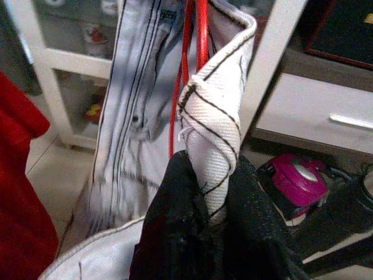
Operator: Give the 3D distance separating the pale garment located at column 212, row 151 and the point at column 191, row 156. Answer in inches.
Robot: Approx. 0.3 in.
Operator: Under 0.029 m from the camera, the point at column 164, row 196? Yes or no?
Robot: No.
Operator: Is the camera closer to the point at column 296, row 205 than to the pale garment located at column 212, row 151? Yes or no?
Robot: No.
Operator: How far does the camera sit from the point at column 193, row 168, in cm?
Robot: Approx. 6.6 cm.
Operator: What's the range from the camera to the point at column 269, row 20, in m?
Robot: Approx. 0.535 m.
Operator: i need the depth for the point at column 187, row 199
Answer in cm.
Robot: Approx. 6.0 cm.
